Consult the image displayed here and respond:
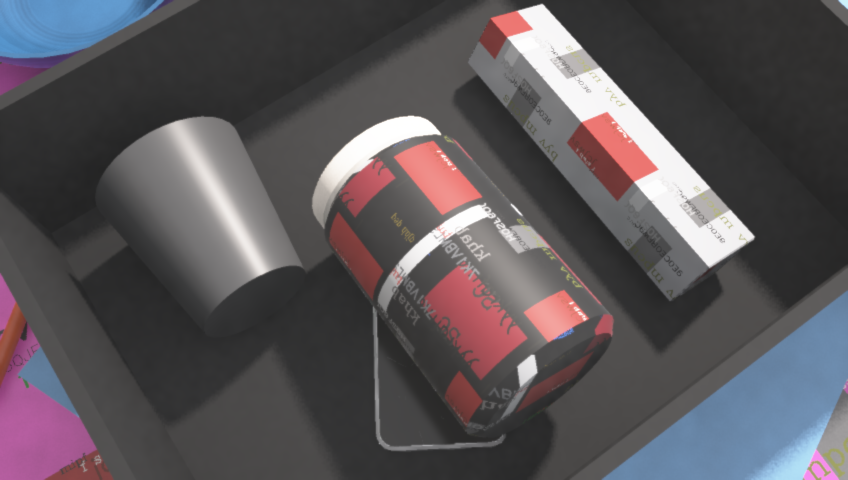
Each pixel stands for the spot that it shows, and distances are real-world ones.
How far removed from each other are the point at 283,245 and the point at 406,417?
0.371 feet

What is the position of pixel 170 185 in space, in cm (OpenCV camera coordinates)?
(-12.7, -2.7, 42.1)

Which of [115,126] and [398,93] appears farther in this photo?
[398,93]

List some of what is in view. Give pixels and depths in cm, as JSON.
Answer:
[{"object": "cup", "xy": [202, 223], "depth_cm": 41.7}]

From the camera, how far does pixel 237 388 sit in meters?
0.466

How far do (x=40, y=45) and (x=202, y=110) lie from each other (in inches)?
5.37

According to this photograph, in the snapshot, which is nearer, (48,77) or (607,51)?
(48,77)

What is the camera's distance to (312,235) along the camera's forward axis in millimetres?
498

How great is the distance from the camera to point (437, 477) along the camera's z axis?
0.448 m

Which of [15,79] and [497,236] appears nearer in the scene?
[497,236]

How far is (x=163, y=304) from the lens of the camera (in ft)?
1.586

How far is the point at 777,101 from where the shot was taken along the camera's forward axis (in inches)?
19.13

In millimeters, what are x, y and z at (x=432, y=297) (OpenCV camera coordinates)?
(4, 26, 382)

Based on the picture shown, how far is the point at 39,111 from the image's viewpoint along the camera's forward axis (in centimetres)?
41.3

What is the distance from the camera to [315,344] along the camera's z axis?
47.4cm

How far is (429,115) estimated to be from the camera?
527mm

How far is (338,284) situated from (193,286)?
0.096 m

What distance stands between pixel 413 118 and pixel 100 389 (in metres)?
0.199
